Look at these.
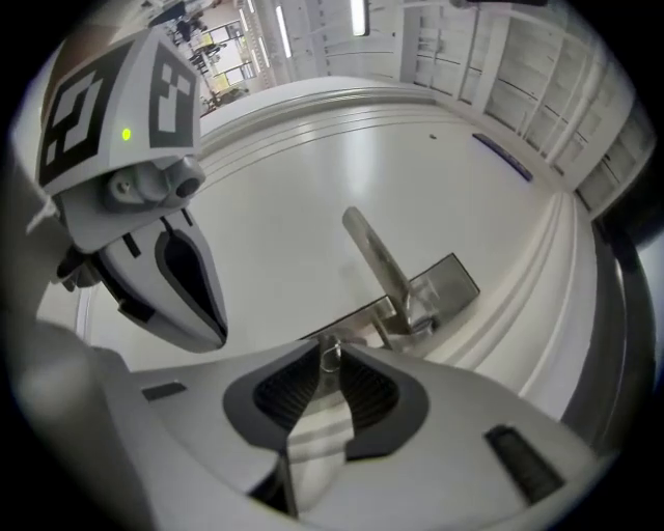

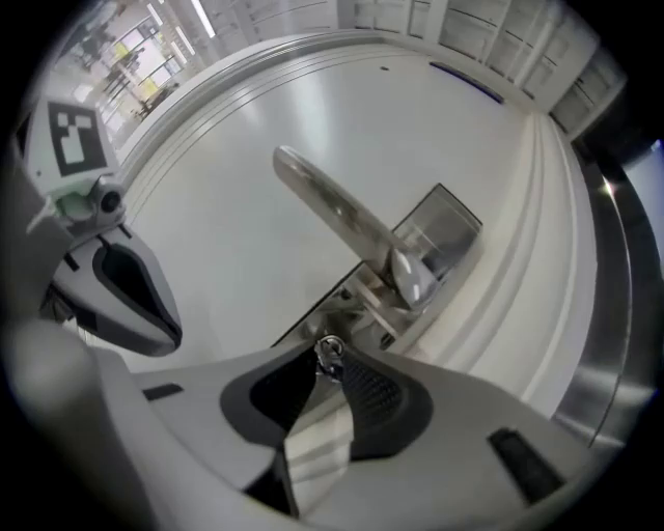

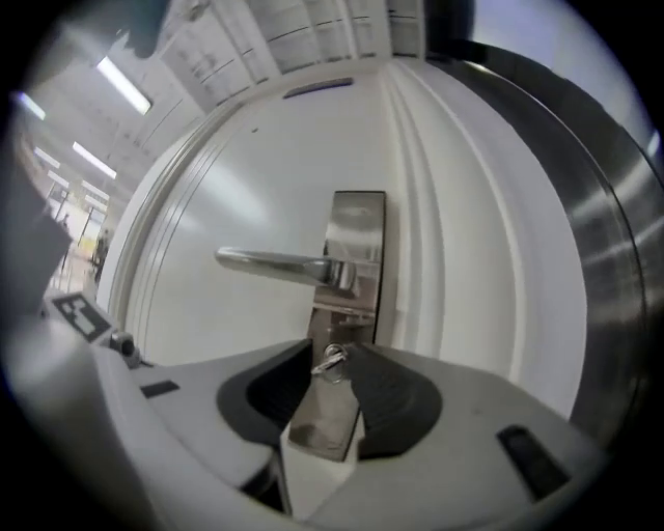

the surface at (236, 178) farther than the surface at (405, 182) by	13.2 cm
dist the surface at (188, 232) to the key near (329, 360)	38.0 cm
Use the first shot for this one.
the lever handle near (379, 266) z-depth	13.3 cm
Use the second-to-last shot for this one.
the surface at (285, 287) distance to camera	14.3 cm
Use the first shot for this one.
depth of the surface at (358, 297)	18.8 cm
